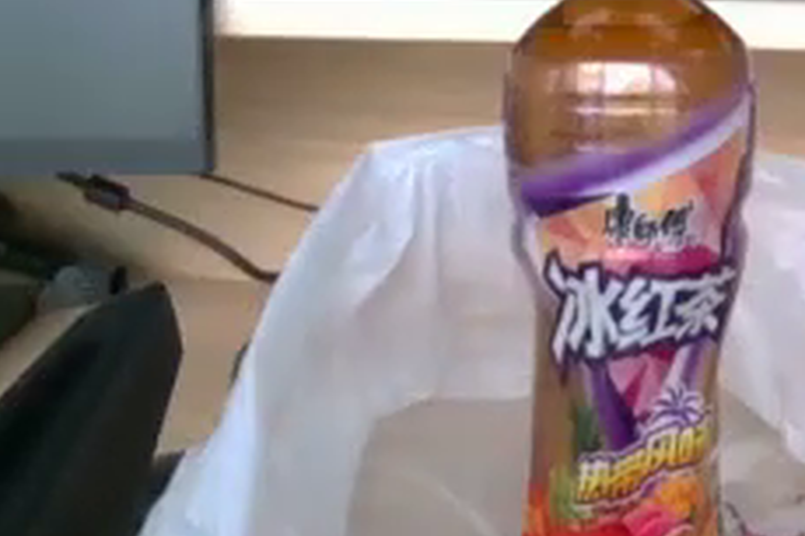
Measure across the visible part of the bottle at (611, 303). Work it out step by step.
Real size ~ 5.1 cm
Opposite edges: (537, 303), (733, 303)
Apparent size = 733 - 537 = 196 px
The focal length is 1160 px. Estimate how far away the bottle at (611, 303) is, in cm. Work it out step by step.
Depth = focal length * real size / apparent size = 1160 * 5.1 / 196 = 30.2 cm
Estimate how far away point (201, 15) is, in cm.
52.3
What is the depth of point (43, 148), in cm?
53.5
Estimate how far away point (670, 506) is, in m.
0.318
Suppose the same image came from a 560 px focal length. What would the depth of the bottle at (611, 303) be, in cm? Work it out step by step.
Depth = focal length * real size / apparent size = 560 * 5.1 / 196 = 14.6 cm
